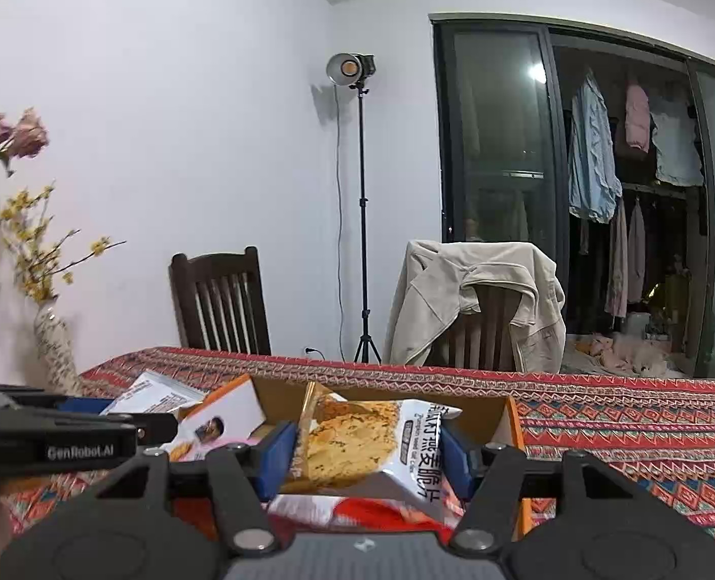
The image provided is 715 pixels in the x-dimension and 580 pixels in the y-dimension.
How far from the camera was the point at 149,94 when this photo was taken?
0.817 m

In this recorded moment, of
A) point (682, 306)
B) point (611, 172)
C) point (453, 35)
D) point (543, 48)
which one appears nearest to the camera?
point (543, 48)

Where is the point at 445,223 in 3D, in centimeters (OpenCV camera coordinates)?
(46.3, -36.2, 195.9)

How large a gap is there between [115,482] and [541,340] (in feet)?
3.933

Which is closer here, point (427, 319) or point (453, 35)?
point (427, 319)

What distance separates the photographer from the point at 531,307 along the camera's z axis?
3.513 feet

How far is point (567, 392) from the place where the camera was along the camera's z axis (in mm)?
528

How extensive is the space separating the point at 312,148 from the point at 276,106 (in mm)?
327

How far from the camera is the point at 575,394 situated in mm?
521

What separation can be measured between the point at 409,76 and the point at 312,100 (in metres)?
0.552

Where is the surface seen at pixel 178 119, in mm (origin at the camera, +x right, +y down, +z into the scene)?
(-520, -517, 940)

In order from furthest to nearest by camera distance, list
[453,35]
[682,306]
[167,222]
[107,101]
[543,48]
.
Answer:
[682,306] > [453,35] > [543,48] > [167,222] > [107,101]

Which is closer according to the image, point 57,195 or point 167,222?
point 57,195

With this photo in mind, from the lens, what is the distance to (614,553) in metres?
0.038

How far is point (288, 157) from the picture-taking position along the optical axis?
1.534 m

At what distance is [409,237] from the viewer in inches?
75.55

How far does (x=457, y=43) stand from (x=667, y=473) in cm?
227.8

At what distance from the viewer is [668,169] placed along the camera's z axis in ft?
6.596

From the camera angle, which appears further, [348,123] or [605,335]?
[605,335]

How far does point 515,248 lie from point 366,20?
167.3cm

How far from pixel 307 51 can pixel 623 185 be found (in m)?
2.507

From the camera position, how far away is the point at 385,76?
1.824 metres

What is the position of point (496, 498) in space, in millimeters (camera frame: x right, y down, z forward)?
(28, 41, 63)
